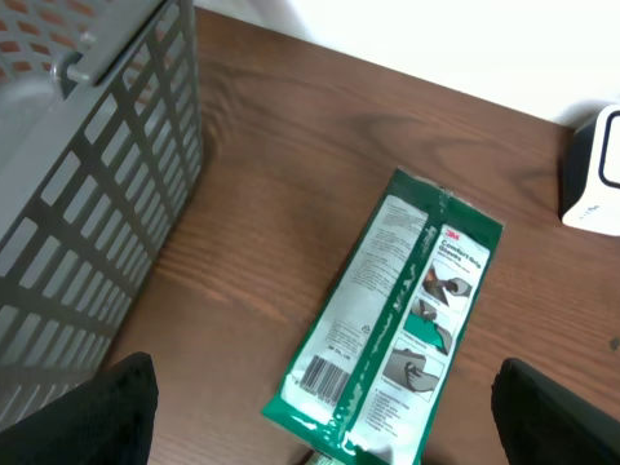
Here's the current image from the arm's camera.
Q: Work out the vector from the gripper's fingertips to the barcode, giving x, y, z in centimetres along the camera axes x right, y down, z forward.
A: [-0.3, 9.5, 26.8]
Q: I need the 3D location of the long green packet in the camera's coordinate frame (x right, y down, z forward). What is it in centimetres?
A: [2.4, 14.4, 36.1]
